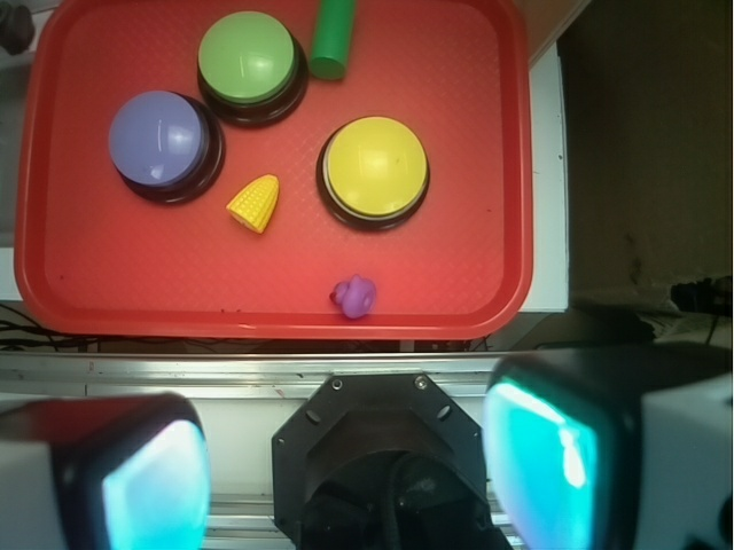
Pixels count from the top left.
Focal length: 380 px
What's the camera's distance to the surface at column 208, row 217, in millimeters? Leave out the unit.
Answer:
291
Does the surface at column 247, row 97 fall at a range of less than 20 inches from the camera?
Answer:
yes
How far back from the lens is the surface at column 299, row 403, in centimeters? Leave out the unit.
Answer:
28.3
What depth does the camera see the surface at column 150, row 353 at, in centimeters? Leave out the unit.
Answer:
28.3
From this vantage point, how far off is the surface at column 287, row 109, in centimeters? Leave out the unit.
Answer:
28.8
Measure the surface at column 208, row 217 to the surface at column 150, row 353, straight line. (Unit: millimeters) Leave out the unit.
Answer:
113
